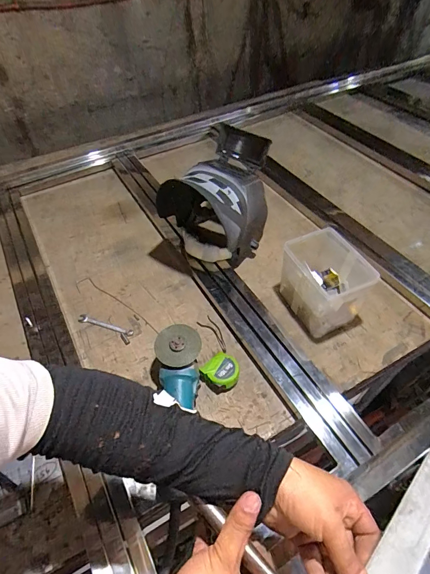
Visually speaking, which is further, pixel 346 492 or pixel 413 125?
pixel 413 125

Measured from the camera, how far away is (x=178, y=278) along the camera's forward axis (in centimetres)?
85.2

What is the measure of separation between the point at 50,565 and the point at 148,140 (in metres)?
1.15

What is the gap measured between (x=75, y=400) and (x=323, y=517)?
0.26 meters

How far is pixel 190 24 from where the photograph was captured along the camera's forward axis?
1804 mm

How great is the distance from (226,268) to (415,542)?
0.61 meters

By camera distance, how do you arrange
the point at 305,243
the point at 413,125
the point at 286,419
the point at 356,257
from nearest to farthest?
1. the point at 286,419
2. the point at 356,257
3. the point at 305,243
4. the point at 413,125

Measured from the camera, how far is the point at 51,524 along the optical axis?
52.9cm

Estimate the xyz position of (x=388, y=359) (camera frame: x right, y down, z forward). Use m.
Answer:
(0.357, 0.150, 0.696)

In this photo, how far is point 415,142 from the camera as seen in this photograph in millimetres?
1203

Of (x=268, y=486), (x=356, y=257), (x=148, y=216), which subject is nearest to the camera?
(x=268, y=486)

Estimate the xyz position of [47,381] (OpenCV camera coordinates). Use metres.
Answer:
(-0.164, 0.092, 0.330)

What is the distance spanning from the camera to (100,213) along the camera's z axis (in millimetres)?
1005

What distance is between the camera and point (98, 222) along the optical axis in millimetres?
974

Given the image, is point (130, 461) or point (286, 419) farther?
point (286, 419)

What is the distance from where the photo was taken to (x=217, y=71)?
89.97 inches

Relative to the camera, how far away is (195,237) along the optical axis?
2.704 feet

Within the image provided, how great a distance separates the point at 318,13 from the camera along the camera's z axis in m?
2.26

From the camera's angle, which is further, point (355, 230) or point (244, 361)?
point (355, 230)

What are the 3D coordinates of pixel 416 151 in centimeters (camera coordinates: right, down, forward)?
(69.8, -47.0, 117.4)

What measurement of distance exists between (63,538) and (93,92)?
70.23 inches

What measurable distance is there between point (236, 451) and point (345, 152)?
1.13 meters

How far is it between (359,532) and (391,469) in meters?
0.21
